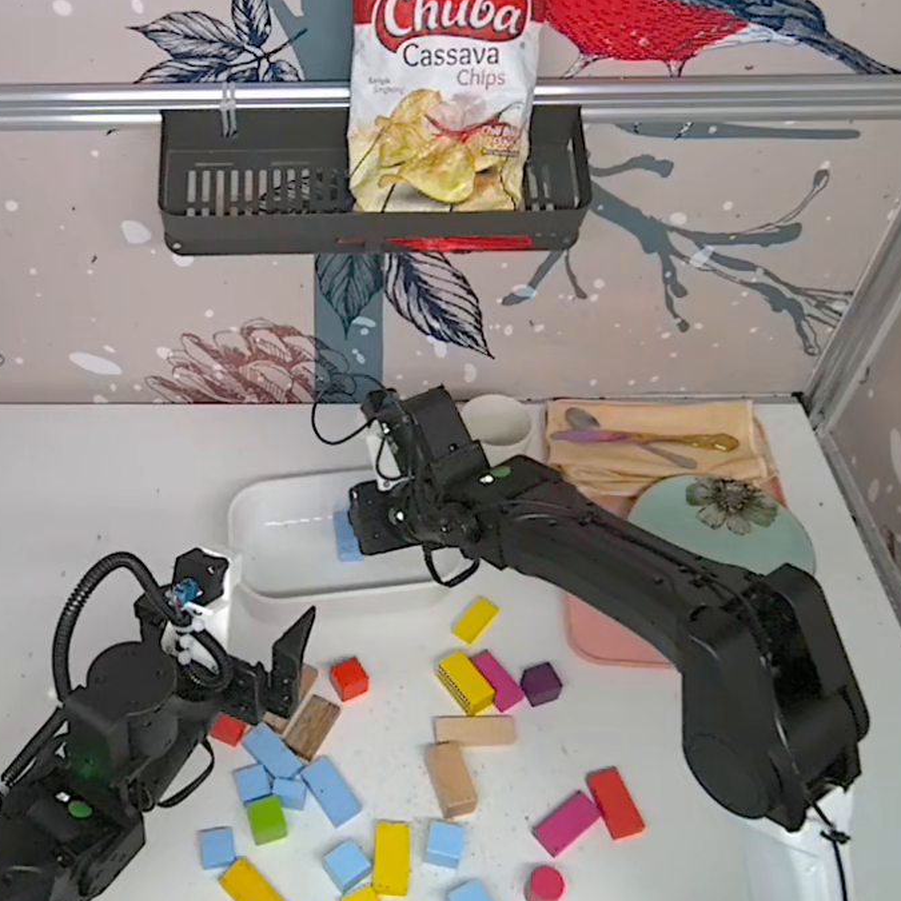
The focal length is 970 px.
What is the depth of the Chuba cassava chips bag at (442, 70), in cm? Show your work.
Actual span ≈ 16.6 cm
Opposite edges: (349, 67), (536, 72)
Apparent span = sqrt((536 - 349)^2 + (72 - 67)^2) = 187 px
Distance from the camera = focal length * actual span / apparent span = 970 * 16.6 / 187 = 86.1 cm
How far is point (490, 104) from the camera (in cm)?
86.3
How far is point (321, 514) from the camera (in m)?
1.101
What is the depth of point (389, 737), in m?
0.941
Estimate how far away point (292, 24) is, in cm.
91.6
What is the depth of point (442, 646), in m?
1.003
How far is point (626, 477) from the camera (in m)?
1.141
